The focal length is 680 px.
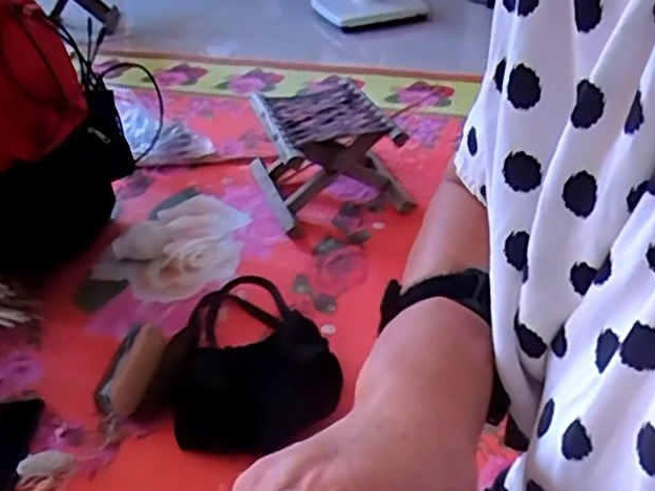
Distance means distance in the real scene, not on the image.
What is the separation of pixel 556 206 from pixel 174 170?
1.210 metres

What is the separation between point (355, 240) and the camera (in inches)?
46.96

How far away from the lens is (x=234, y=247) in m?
1.201

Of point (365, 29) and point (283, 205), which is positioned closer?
point (283, 205)

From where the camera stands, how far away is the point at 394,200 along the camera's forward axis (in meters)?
1.274

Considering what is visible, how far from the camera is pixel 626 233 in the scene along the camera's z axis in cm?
22.8

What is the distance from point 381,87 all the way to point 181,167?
1.842ft

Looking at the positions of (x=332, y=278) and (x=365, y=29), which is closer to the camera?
(x=332, y=278)

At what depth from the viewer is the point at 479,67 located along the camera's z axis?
101.40 inches

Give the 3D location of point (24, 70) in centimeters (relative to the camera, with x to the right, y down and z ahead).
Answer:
(-48.9, -28.3, 112.7)

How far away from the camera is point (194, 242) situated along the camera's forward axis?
46.91 inches

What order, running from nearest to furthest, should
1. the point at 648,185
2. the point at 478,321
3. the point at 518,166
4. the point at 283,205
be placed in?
the point at 648,185 → the point at 518,166 → the point at 478,321 → the point at 283,205

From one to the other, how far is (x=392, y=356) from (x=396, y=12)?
225.4cm

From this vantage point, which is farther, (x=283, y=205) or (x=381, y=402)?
(x=283, y=205)

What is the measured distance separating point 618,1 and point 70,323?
994mm

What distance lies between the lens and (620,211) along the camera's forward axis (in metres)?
0.228

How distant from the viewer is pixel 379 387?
0.900 ft

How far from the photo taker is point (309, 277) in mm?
1113

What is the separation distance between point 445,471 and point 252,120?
1410mm

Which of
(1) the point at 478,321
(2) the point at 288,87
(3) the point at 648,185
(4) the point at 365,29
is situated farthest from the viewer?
(4) the point at 365,29

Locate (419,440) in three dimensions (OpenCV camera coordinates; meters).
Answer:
(0.032, 0.067, 0.234)

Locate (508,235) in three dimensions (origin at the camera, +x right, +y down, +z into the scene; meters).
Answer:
(0.074, -0.004, 0.277)

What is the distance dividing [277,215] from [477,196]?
0.866 m
